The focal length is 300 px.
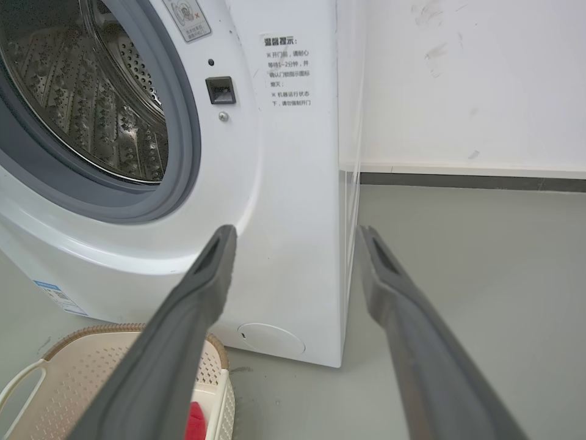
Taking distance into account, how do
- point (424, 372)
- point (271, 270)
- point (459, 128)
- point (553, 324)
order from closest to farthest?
1. point (424, 372)
2. point (271, 270)
3. point (553, 324)
4. point (459, 128)

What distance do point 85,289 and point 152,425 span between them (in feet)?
1.99

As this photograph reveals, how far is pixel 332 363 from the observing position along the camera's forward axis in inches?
19.84

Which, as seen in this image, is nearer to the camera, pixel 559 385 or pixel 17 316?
pixel 559 385

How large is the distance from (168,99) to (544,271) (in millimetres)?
783

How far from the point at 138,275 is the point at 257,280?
196 mm

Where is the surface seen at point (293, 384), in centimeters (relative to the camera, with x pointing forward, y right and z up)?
(52.6, 0.1, -28.8)

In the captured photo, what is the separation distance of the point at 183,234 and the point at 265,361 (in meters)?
0.31

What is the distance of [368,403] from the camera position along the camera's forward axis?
0.49 m

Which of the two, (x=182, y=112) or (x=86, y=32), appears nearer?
(x=182, y=112)

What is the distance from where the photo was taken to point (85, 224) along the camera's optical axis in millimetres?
434

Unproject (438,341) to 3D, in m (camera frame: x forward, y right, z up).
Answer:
(0.069, 0.034, -0.028)

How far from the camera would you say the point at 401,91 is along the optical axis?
0.76m

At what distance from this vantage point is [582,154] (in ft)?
2.44

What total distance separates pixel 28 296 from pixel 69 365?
0.42m

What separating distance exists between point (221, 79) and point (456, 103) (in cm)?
70.5

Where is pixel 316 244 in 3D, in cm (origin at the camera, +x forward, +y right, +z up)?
(32.1, 2.4, -2.6)

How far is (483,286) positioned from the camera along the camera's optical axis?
63.0 centimetres

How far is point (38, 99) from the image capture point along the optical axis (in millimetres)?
445

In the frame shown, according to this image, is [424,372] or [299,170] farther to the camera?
[299,170]

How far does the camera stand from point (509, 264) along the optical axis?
0.66 meters

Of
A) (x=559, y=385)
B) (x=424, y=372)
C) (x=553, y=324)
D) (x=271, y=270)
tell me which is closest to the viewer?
(x=424, y=372)

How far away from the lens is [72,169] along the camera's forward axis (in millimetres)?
452
